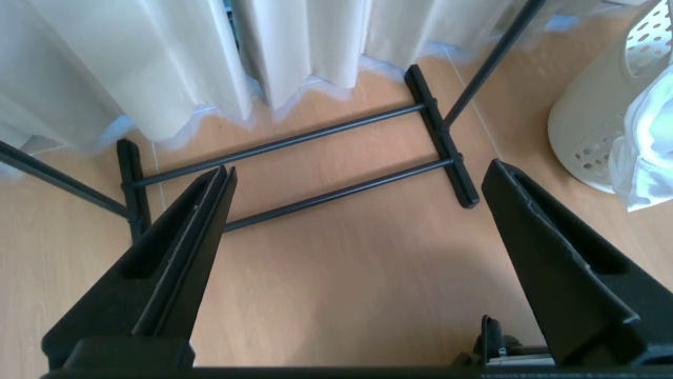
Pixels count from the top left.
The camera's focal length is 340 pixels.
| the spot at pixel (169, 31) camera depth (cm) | 62 |
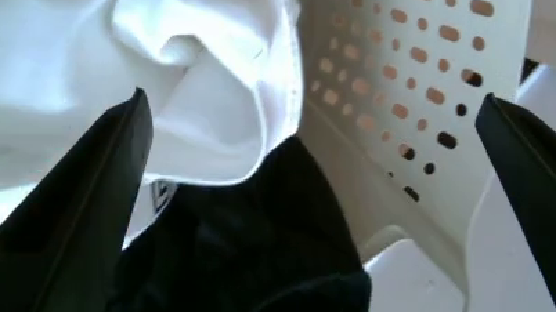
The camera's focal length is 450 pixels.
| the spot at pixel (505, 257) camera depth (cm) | 73 |
